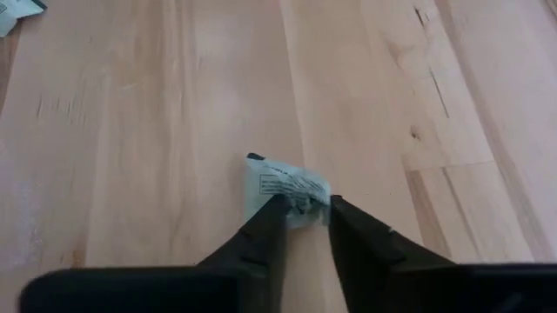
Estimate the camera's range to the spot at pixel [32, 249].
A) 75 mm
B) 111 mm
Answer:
B
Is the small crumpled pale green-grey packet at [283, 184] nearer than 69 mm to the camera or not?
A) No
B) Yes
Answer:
A
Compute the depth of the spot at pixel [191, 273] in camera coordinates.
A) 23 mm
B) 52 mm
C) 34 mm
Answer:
C
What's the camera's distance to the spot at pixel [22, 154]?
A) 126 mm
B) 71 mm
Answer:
A
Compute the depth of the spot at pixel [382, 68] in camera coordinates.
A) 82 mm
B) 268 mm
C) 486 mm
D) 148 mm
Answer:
D
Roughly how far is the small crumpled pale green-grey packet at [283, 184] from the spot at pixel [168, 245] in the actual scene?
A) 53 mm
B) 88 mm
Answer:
A
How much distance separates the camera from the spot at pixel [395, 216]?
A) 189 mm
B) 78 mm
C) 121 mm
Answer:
C
